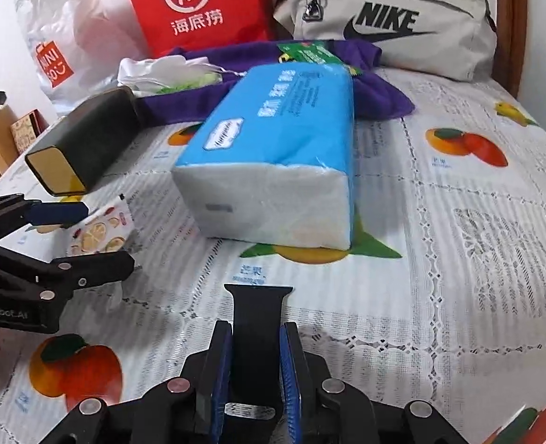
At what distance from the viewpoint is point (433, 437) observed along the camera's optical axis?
4.9 centimetres

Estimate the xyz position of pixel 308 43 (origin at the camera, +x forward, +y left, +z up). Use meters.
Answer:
(0.304, -0.046, 0.219)

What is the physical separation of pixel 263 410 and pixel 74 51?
589 mm

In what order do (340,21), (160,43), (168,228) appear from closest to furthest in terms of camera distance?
(168,228) < (340,21) < (160,43)

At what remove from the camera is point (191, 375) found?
79 mm

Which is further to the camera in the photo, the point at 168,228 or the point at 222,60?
the point at 222,60

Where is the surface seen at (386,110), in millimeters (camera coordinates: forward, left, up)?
(243, -106, 106)

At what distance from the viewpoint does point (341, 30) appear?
0.359 meters

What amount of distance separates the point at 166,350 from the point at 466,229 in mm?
187

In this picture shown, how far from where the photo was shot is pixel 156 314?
5.58 inches

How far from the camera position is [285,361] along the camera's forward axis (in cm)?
9.3

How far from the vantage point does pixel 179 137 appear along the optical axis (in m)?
0.279

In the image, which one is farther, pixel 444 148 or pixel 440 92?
pixel 440 92

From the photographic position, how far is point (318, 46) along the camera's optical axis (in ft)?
0.933

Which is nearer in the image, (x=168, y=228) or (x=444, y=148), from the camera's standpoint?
(x=168, y=228)

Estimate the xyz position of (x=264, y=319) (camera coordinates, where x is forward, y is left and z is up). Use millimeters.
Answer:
(127, 4, -44)

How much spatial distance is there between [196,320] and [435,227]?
14.8 cm

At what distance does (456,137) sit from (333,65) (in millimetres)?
130

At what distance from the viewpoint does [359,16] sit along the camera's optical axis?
33.1cm

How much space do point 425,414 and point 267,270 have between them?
0.108 metres

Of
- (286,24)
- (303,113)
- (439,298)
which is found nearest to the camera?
(439,298)

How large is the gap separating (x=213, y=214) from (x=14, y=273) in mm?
116

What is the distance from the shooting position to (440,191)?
178 mm
